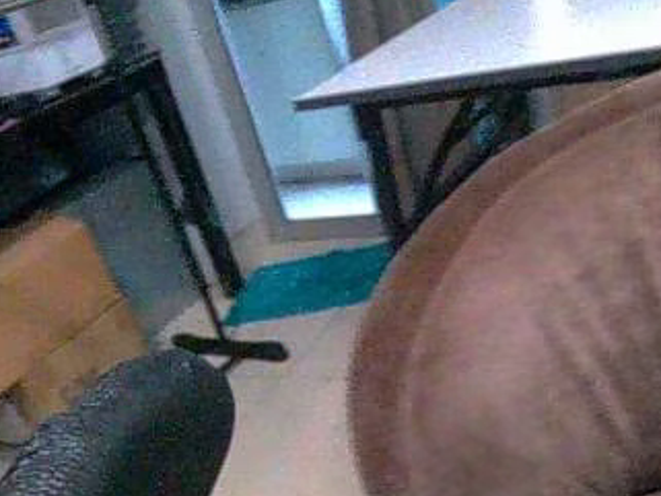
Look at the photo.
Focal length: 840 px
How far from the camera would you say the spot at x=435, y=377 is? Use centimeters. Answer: 66
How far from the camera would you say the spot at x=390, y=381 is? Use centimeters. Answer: 67
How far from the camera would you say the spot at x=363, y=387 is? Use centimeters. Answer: 69
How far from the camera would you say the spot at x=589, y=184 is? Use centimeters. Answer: 70
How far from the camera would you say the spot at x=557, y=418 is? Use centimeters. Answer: 68
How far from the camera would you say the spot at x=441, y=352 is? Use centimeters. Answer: 67
